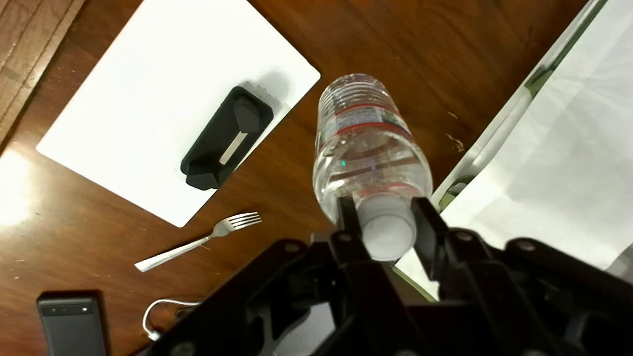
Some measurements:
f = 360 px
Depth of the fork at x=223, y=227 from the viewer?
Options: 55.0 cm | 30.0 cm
55.0 cm
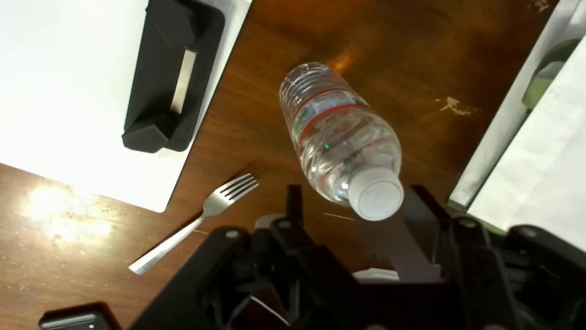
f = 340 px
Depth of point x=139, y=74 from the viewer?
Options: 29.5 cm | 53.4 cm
29.5 cm
